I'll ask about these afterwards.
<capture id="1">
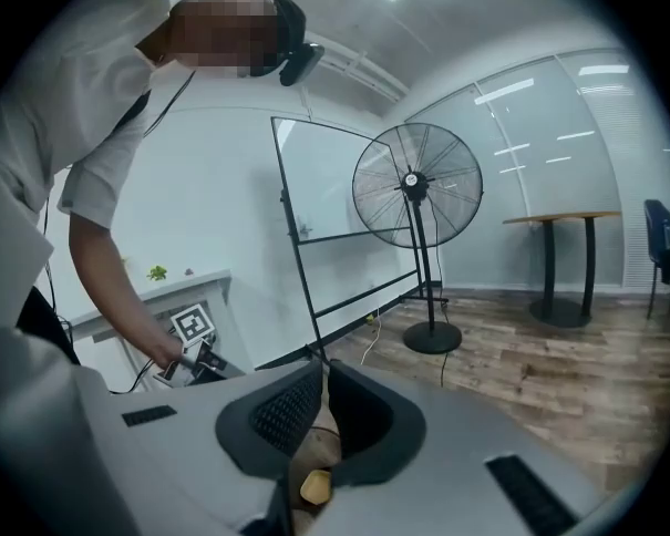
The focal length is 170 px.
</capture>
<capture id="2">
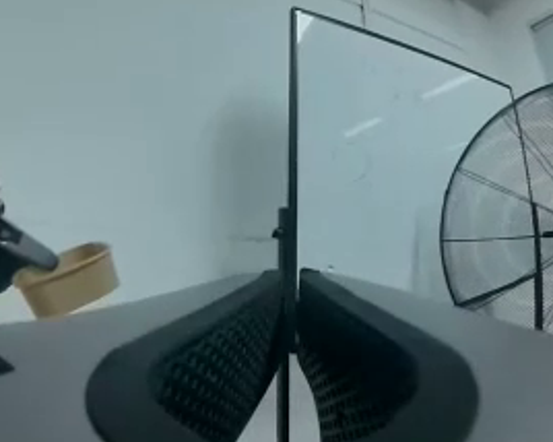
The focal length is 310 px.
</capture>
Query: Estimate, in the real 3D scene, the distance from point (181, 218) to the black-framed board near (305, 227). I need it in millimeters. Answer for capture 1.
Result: 816 millimetres
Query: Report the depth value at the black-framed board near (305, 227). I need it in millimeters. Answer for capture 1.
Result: 919 millimetres
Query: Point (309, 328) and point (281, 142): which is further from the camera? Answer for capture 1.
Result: point (309, 328)
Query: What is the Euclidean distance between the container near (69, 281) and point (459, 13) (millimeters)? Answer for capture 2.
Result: 2395 millimetres
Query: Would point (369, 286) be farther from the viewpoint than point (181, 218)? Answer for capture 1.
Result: yes
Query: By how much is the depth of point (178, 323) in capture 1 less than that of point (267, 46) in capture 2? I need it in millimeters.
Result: 813 millimetres
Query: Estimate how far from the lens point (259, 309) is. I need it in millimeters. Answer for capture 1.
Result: 1076 millimetres
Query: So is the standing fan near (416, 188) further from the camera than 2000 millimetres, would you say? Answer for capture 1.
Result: no
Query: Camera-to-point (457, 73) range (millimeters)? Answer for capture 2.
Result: 1034 millimetres
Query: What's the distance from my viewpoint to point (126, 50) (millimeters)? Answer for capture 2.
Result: 857 millimetres
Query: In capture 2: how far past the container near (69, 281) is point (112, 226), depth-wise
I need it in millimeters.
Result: 560 millimetres
